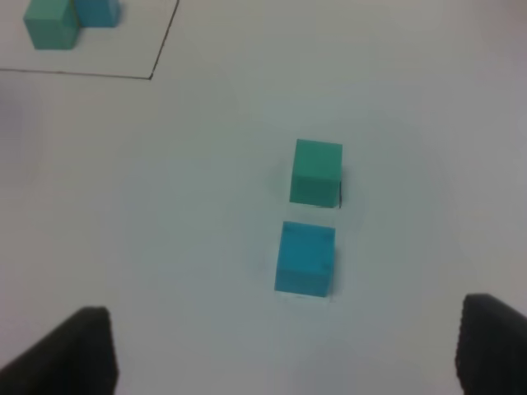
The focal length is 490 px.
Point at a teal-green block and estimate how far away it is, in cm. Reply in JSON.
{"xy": [316, 170], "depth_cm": 39.9}
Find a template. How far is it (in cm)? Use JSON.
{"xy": [52, 22], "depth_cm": 50.1}
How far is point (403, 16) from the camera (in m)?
0.598
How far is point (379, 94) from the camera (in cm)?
51.2
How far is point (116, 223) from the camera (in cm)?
41.2
